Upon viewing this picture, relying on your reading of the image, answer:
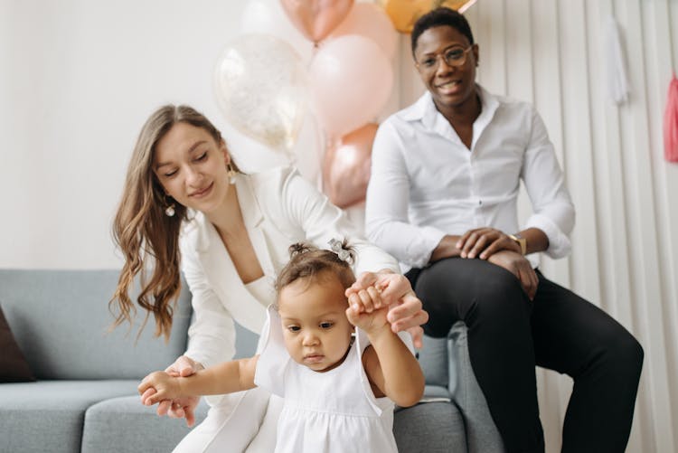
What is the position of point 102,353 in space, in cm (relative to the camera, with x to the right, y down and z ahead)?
(-85, 45, 224)

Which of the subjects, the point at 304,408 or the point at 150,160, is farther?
the point at 150,160

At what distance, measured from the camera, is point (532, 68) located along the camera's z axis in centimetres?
260

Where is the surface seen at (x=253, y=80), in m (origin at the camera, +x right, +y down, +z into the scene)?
(-0.30, -0.51, 2.19)

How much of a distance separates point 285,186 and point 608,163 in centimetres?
159

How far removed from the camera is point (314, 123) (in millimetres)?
2496

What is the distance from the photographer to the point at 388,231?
65.0 inches

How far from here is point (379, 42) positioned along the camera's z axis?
2.39 meters

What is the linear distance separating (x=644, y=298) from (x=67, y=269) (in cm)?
229

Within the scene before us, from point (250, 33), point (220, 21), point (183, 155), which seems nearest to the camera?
point (183, 155)

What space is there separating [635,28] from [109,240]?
7.89 feet

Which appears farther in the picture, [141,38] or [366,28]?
[141,38]

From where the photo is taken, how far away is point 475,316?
1376 mm

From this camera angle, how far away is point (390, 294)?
101 centimetres

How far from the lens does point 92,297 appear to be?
92.0 inches

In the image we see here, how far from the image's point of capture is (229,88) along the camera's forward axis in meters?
2.23

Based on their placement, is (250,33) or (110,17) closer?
(250,33)

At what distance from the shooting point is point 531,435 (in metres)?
1.34

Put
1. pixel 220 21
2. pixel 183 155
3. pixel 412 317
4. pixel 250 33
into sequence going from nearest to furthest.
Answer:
pixel 412 317 → pixel 183 155 → pixel 250 33 → pixel 220 21

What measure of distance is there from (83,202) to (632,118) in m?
2.36

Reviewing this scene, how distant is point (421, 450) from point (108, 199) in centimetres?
188

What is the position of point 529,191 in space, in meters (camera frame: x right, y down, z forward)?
(0.57, -0.11, 1.86)

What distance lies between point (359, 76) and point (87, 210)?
1369 mm
